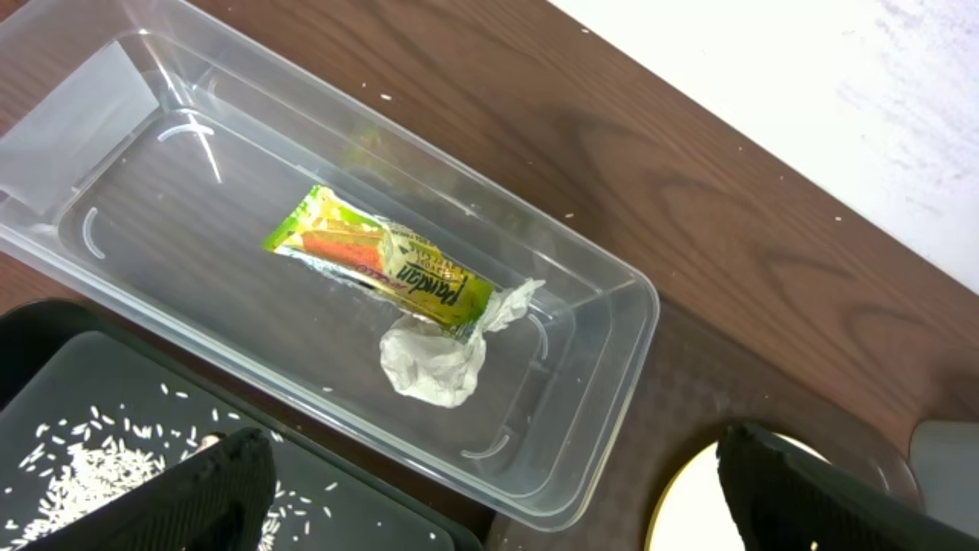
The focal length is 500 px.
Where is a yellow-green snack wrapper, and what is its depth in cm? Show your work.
Pixel: (355, 245)
Endpoints: (290, 215), (486, 307)
Apparent size = sqrt((486 - 290)^2 + (307 - 215)^2) = 217 px
Physical size: about 13.3 cm
Distance from the camera = focal length * physical size / apparent size = 500 * 13.3 / 217 = 30.6 cm
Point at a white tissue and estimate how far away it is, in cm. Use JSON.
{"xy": [433, 365], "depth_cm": 28.5}
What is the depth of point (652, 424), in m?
0.346
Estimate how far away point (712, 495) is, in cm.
34.1
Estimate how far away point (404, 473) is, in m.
0.296
